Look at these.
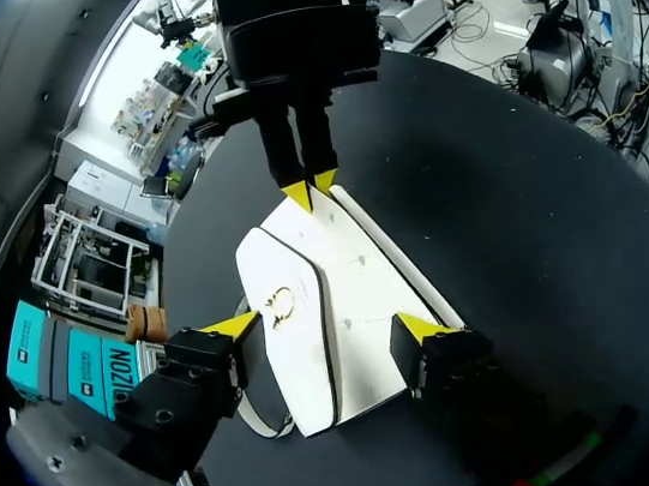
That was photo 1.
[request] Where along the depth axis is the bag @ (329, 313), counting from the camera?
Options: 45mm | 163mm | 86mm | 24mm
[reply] 163mm
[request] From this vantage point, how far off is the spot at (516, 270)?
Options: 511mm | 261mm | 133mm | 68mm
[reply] 133mm
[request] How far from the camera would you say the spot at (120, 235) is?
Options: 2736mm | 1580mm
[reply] 2736mm
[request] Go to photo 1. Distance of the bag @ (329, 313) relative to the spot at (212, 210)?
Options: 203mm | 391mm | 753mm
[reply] 391mm
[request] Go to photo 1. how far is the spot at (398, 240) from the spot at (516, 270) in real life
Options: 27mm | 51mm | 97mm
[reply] 97mm
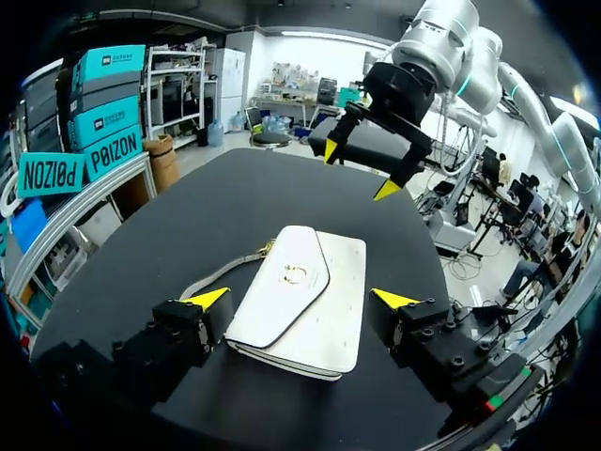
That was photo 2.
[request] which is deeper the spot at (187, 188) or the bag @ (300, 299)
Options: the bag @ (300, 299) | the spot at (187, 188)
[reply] the spot at (187, 188)
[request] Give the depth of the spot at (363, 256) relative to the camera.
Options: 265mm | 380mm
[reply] 265mm
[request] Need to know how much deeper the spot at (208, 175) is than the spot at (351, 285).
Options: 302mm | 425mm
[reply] 302mm
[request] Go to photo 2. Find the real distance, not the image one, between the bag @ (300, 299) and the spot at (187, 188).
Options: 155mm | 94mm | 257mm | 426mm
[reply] 426mm
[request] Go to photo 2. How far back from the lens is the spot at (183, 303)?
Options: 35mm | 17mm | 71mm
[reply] 71mm
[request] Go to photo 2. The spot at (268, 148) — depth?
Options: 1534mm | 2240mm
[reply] 1534mm
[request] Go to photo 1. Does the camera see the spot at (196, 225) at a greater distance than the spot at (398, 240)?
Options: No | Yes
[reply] Yes
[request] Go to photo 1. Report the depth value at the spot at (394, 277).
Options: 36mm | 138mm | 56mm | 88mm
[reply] 138mm
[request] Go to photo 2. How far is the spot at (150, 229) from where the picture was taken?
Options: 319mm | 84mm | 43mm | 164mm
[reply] 319mm
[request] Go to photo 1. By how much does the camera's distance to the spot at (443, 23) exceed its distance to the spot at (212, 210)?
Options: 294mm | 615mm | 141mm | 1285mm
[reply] 615mm
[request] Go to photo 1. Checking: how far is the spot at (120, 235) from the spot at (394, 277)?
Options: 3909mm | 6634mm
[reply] 3909mm
